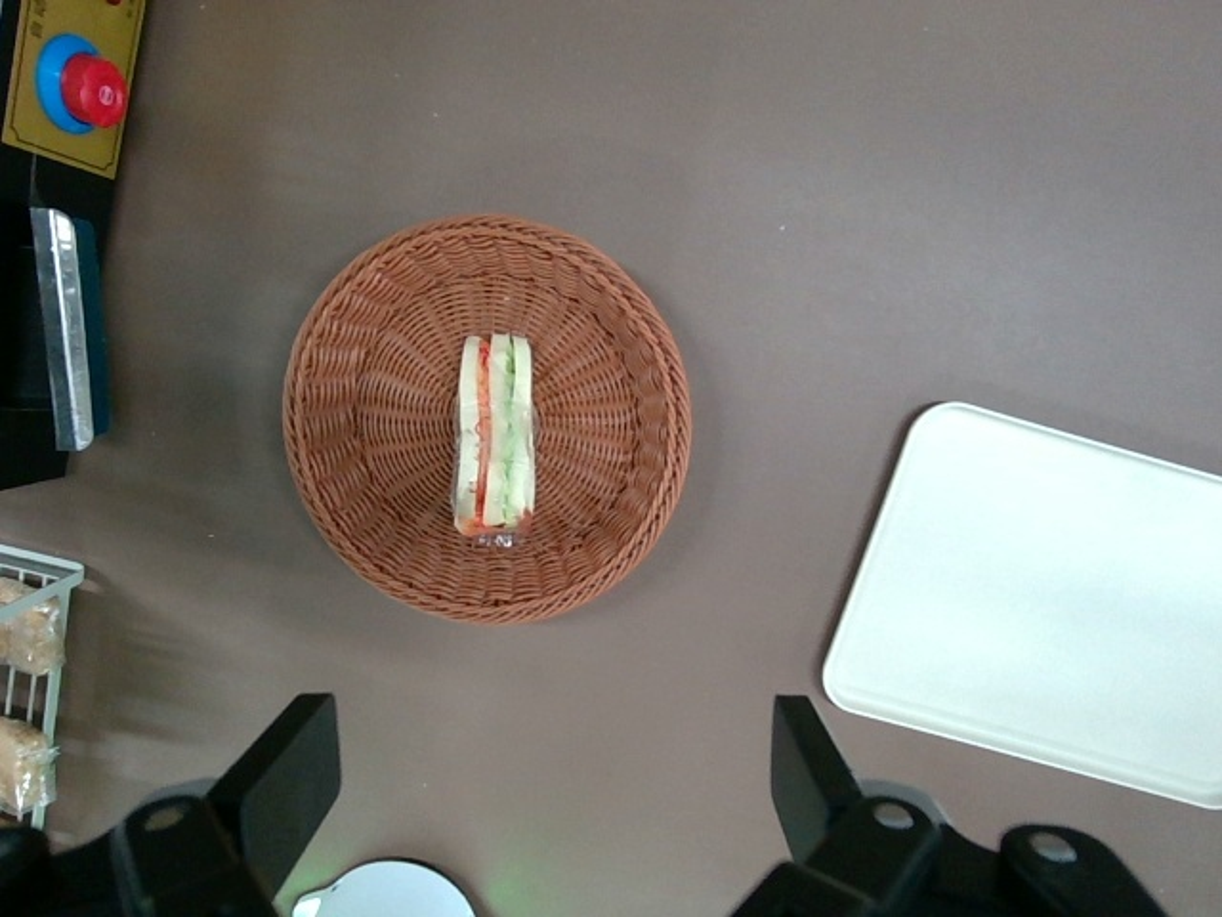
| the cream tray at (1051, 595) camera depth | 59 centimeters |
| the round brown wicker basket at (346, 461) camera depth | 57 centimeters |
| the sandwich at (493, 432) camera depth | 49 centimeters |
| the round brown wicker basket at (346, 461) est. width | 29 centimeters |
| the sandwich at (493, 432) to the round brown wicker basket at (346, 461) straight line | 14 centimeters |
